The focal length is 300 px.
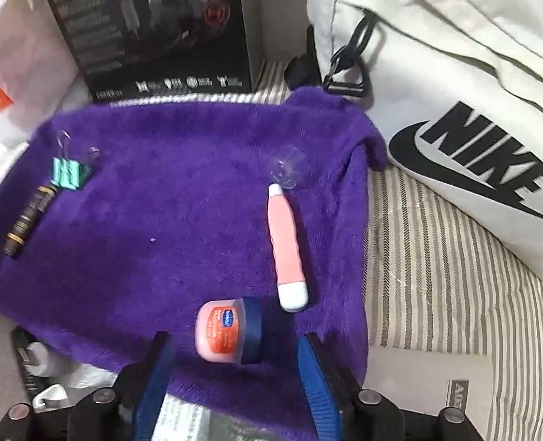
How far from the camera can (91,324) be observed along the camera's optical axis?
16.1 cm

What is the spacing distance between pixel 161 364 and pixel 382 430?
74 mm

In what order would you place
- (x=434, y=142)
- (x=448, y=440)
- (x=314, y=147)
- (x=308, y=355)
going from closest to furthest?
(x=448, y=440)
(x=308, y=355)
(x=434, y=142)
(x=314, y=147)

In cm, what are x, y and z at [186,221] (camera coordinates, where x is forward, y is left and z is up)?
(20.3, 5.9, 0.0)

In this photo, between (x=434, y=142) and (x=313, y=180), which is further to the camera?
(x=313, y=180)

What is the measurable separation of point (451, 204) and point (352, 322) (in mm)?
154

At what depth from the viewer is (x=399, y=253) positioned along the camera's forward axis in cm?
19.1

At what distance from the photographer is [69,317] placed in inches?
6.43

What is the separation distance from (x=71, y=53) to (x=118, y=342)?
0.328m

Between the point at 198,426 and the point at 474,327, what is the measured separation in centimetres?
18.6

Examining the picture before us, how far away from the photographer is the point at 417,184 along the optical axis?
0.741 ft

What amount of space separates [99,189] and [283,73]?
247mm

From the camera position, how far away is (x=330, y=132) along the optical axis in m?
0.212

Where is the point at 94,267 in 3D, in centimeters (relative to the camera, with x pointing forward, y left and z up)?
(18.5, 12.7, -3.1)

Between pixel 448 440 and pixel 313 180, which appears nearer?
pixel 448 440

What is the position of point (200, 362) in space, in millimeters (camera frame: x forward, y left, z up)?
(147, 38, -78)

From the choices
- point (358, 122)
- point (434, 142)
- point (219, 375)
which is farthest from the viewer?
point (358, 122)

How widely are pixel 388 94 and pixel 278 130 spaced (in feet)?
0.294

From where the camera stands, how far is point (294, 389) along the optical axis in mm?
139

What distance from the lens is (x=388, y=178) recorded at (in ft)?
0.751

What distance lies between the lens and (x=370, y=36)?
0.524 feet

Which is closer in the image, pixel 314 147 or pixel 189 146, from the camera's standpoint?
pixel 314 147

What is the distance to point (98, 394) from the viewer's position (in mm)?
63
